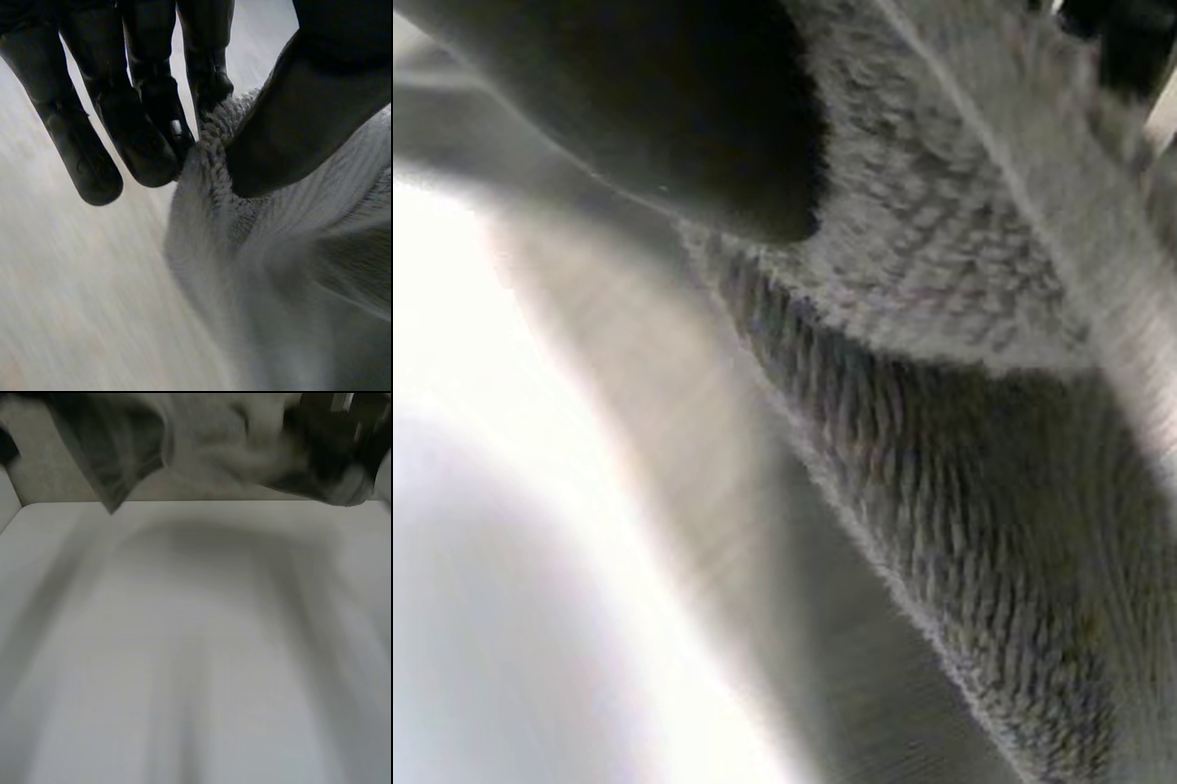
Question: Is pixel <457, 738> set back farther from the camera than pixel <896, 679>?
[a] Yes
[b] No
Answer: [b] No

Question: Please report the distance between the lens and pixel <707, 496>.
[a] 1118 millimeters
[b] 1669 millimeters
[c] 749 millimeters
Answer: [c] 749 millimeters

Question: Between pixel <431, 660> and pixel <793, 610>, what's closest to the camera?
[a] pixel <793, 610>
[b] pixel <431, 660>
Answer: [b] pixel <431, 660>

